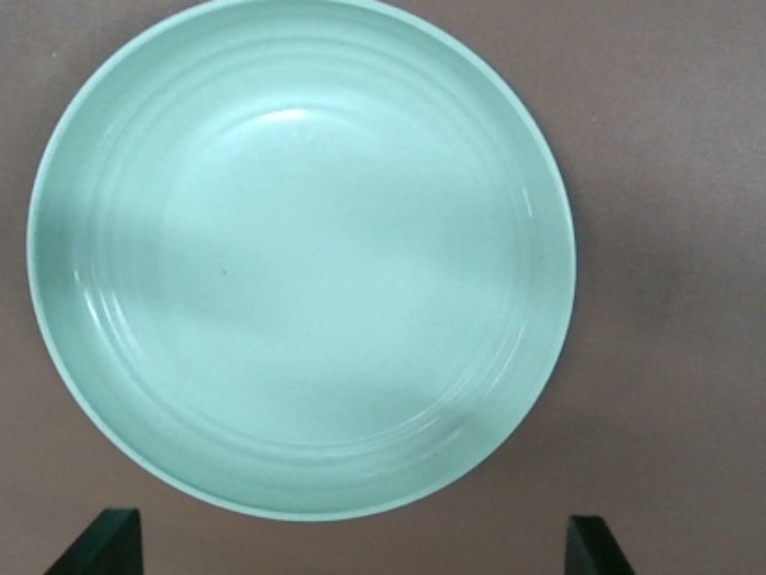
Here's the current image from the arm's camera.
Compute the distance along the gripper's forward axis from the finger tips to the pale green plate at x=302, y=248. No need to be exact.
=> 0.12 m.
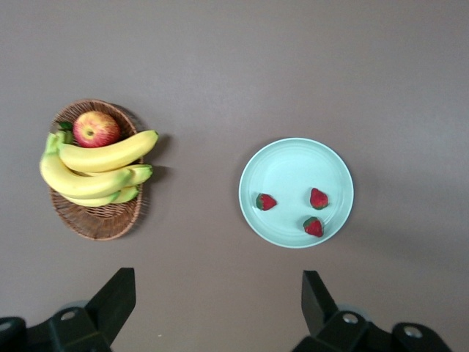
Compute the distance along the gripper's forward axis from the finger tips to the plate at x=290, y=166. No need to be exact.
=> 0.36 m.
